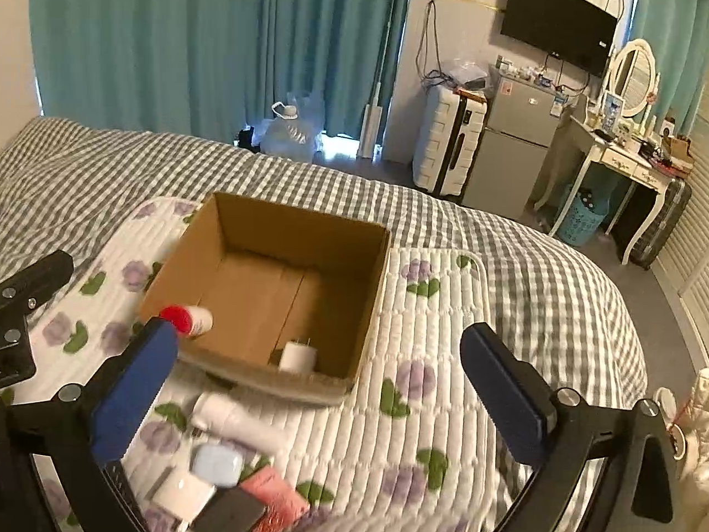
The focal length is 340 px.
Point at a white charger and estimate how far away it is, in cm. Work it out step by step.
Location: (297, 356)
Edge pixels: (281, 355), (315, 363)
Size in the image = sqrt((315 - 281)^2 + (363 - 355)^2) = 35 px
Real size ≈ 3.9 cm
Distance from the camera = focal length * real size / size in the image = 340 * 3.9 / 35 = 37.9 cm
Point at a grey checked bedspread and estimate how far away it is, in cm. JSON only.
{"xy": [72, 172], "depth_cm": 48.2}
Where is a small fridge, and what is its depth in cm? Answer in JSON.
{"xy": [514, 145], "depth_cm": 157.1}
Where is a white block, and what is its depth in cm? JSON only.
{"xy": [183, 493], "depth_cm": 22.6}
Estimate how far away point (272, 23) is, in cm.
192.1
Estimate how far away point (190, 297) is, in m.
0.396
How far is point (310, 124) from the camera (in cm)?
168.0
